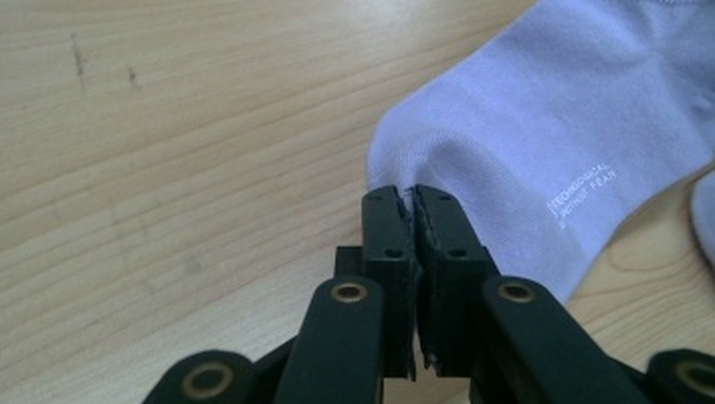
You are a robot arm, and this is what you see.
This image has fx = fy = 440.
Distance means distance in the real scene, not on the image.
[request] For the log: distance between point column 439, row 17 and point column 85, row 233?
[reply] 7.9 inches
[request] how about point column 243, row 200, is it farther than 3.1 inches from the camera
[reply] yes
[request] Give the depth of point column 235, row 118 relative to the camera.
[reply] 7.6 inches
